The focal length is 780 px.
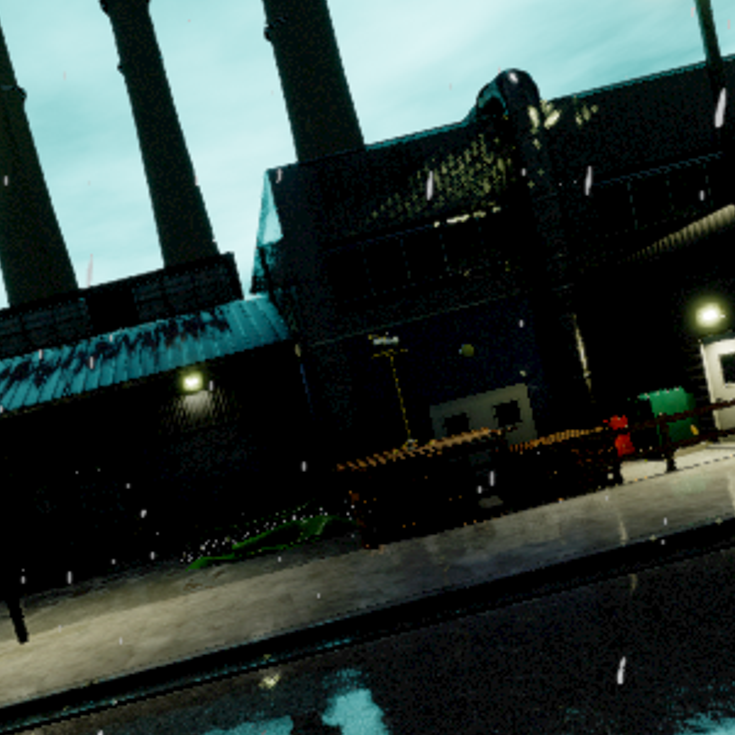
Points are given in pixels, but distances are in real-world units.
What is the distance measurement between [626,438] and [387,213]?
9163 millimetres

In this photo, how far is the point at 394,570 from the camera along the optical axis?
12.9 m

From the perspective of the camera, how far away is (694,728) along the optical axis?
582 cm

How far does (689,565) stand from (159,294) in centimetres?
2654

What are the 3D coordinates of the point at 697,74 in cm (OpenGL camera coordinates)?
(917, 798, -2610)

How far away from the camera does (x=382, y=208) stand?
24.0 meters

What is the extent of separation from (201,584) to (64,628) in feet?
11.1

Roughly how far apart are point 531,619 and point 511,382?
1508 centimetres

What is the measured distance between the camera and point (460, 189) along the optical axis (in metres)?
24.5

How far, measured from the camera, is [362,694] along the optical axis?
790cm

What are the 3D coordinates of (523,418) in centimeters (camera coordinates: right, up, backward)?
(449, -175, -2423)

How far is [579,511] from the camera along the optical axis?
1453cm

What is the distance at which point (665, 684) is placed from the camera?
6734 millimetres

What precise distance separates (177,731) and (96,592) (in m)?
12.7

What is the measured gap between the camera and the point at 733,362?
1893cm

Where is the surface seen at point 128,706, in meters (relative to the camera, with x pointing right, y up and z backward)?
(-3.05, -4.34, -9.09)

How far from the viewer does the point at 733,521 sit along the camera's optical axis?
11.3 m
